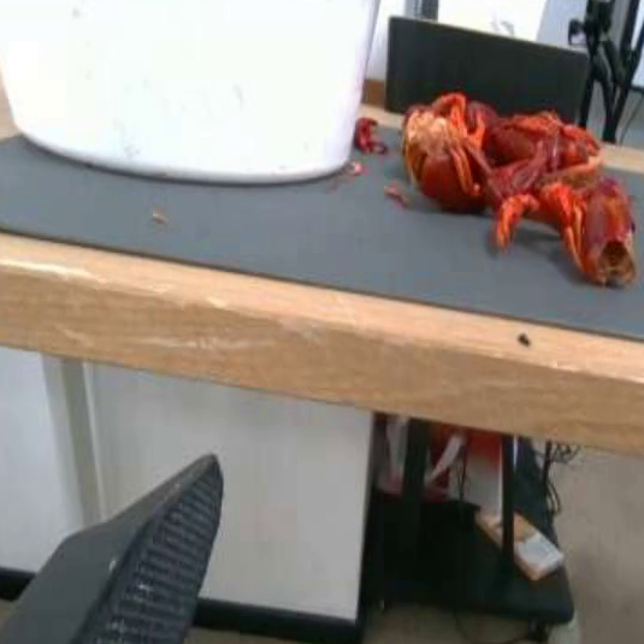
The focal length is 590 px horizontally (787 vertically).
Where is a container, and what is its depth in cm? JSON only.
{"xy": [170, 70], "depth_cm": 26.0}
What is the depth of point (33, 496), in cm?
106.0
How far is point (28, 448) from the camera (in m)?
1.027
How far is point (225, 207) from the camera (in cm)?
26.2
